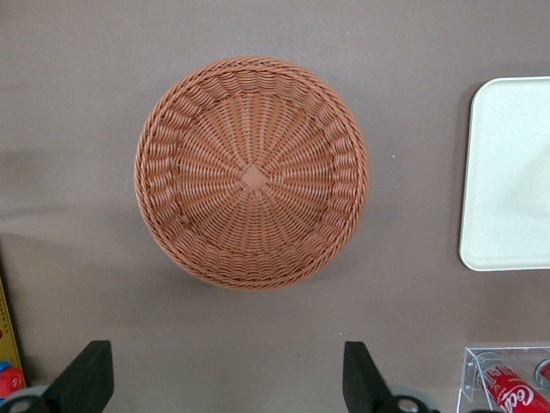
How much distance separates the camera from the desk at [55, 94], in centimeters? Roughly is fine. 52
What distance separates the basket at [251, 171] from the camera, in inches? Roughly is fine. 21
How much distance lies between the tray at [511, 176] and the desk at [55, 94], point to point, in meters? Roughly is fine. 0.63
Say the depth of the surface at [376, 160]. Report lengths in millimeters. 549
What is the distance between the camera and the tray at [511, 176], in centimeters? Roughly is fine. 56
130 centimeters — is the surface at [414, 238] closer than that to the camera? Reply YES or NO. YES
